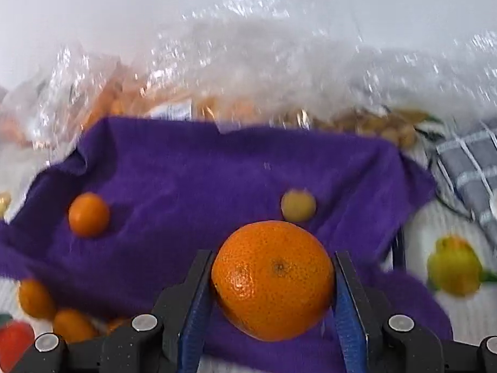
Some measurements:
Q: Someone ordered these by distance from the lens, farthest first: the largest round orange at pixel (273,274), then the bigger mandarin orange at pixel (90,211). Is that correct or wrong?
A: wrong
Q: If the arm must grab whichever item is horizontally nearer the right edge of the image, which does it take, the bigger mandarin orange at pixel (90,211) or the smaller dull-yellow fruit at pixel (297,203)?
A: the smaller dull-yellow fruit
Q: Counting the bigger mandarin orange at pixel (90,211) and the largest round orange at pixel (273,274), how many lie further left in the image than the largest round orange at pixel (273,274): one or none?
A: one
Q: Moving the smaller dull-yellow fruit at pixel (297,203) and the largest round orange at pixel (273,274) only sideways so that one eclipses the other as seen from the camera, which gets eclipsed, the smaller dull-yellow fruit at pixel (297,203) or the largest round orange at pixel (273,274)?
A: the smaller dull-yellow fruit
